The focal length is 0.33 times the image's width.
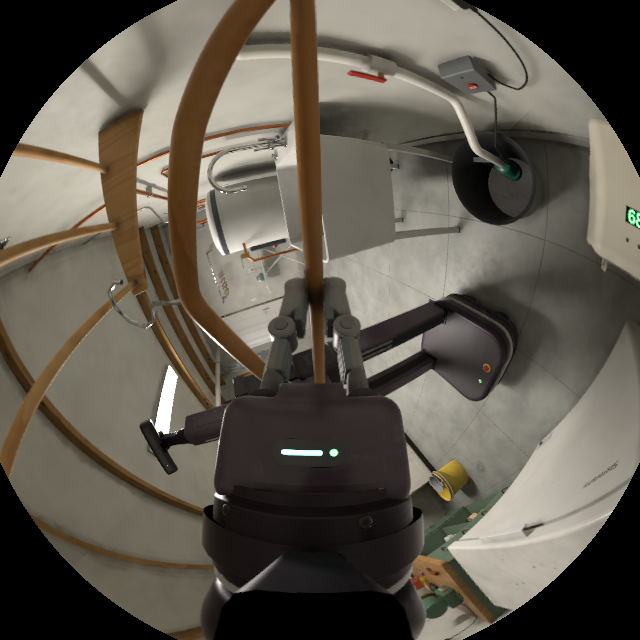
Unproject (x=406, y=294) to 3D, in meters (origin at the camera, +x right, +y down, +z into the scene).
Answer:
(0.718, -0.212, 1.643)

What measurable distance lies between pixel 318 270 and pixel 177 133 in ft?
0.311

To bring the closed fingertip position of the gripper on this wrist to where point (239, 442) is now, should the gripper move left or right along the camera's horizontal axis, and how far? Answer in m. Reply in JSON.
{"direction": "left", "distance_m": 0.020}

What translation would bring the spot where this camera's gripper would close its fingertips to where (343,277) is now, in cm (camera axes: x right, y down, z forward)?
(30.9, -54.2, 258.0)

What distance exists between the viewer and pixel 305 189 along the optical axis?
74mm

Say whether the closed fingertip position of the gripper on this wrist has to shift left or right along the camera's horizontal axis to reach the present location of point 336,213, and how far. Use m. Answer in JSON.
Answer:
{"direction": "right", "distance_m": 0.060}

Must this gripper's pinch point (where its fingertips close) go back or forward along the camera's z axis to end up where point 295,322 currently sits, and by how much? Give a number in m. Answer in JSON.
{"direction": "back", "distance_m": 0.019}

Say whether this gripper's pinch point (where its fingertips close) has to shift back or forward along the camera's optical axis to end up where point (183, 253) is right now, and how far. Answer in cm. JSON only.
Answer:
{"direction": "back", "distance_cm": 2.9}

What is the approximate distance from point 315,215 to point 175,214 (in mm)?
66

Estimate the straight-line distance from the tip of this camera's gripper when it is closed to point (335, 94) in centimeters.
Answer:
73.2

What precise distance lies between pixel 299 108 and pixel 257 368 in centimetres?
17.9

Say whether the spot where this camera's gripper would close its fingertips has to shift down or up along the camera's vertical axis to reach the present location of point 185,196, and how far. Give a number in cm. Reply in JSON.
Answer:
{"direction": "up", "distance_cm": 4.4}

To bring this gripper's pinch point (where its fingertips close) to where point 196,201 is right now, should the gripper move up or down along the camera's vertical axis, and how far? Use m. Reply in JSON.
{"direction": "up", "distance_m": 0.045}

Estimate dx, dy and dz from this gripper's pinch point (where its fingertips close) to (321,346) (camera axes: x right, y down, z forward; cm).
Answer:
(0.4, 3.1, 3.2)

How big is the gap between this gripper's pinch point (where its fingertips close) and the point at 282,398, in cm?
6.9

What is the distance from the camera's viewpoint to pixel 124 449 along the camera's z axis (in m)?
0.860

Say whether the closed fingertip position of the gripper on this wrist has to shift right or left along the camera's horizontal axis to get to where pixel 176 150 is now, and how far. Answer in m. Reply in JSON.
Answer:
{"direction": "left", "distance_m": 0.056}

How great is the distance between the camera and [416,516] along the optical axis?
0.043 metres

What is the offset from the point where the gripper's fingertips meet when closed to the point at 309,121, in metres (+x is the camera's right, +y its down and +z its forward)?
(-0.001, -0.061, -0.067)

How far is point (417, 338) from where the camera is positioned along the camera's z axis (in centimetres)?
167.4
